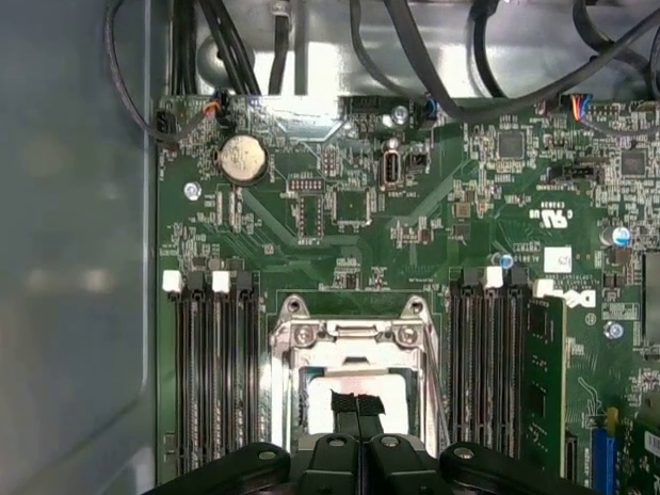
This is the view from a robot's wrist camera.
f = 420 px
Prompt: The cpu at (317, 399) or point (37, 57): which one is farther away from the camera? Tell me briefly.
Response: The cpu at (317, 399), I'd say.

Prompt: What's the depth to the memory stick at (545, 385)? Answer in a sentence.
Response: It's 0.174 metres away.

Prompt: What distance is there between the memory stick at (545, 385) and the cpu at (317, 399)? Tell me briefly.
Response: roughly 0.096 metres

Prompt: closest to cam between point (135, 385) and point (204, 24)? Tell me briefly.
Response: Point (135, 385), it seems.

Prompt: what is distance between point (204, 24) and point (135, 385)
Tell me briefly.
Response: About 0.175 metres, straight-line.

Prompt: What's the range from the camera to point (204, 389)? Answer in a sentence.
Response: The depth is 0.191 metres.

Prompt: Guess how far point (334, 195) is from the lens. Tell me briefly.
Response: 0.196 metres from the camera.

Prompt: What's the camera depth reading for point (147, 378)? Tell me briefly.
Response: Somewhere near 0.188 metres.

